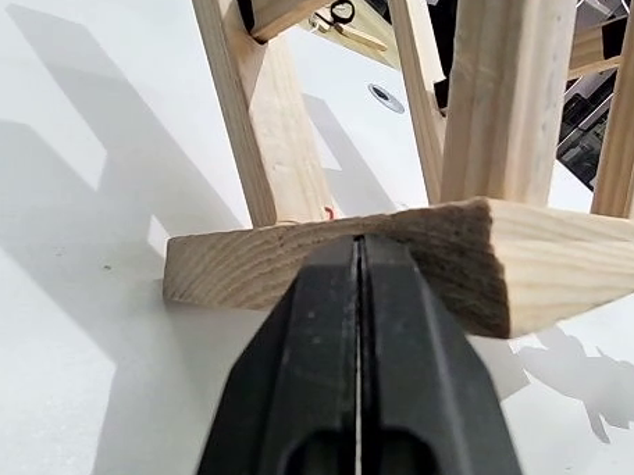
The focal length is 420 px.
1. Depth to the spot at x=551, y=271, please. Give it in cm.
~9.0 cm
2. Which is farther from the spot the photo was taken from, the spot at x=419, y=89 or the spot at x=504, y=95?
the spot at x=419, y=89
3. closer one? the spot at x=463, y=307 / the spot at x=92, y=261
the spot at x=463, y=307
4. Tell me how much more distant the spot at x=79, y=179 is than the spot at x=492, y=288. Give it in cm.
~11.3 cm
